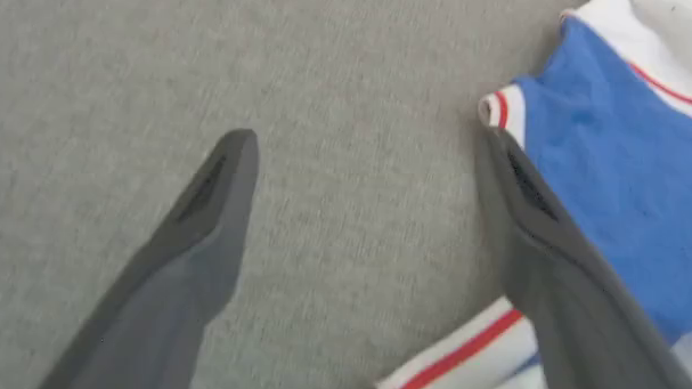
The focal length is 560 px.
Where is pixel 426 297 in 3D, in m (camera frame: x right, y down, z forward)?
(0.027, 0.034, 0.195)

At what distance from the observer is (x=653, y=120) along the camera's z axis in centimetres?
27.4

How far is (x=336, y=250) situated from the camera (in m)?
0.192

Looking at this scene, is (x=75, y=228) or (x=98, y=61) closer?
(x=75, y=228)

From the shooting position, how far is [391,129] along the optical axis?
0.716ft

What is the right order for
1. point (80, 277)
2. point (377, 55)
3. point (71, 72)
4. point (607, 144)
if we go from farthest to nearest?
point (607, 144) > point (377, 55) > point (71, 72) > point (80, 277)

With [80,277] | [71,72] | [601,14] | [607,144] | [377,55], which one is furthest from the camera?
[601,14]

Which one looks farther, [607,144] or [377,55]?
[607,144]

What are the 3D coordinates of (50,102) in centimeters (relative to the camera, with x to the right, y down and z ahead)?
(-9.7, -3.0, 18.2)

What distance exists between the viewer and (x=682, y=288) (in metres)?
0.235

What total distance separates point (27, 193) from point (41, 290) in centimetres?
3.0

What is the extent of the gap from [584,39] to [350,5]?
120 millimetres

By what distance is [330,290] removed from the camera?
186 mm

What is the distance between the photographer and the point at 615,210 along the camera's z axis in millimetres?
240

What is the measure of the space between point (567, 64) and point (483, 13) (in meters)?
0.048

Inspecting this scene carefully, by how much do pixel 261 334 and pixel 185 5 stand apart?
0.422 feet

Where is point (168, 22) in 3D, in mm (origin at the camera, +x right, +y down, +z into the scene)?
(-69, -66, 209)

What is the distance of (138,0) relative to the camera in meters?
0.209

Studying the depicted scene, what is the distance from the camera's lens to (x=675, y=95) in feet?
0.951

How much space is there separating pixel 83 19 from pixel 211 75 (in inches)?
2.00

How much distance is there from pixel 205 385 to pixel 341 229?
0.206 feet

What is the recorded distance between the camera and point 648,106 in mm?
277

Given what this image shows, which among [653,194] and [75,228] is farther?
[653,194]
